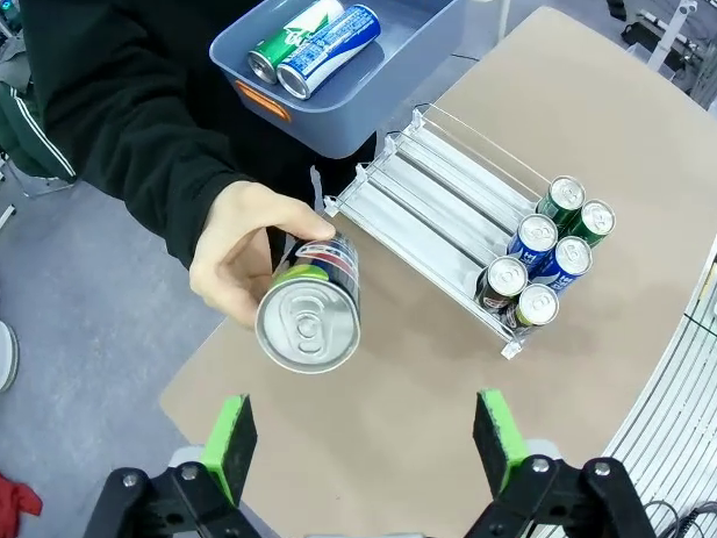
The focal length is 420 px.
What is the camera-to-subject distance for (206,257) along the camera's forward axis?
27.7 centimetres

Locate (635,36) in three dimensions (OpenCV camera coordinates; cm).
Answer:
(162.3, -137.4, 179.4)

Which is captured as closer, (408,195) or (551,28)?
(408,195)

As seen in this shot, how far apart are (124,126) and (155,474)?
5.035 ft

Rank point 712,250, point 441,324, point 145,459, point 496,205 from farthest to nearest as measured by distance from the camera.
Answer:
point 145,459 → point 712,250 → point 496,205 → point 441,324

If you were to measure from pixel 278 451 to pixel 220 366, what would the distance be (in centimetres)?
16.3

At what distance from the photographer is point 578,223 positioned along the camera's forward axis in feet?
1.67

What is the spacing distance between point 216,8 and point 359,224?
395 millimetres

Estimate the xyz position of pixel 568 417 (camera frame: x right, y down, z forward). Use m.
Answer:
(0.316, 0.224, 0.546)

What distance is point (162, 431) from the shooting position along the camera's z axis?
146.5 centimetres

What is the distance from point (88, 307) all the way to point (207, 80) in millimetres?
1640

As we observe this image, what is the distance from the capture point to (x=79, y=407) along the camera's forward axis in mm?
1518

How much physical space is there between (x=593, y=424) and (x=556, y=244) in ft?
0.97

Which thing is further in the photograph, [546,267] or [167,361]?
[167,361]

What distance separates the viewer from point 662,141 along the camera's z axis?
26.05 inches

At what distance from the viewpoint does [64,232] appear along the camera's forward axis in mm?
1823

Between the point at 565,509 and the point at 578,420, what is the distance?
0.56m

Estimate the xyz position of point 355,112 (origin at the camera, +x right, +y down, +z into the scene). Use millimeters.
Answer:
(-4, -151, 383)

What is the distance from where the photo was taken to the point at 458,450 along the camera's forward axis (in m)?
0.56

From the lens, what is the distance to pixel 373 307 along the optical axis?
2.079ft

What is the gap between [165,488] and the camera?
8.7 cm

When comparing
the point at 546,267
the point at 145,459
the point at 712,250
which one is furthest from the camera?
the point at 145,459
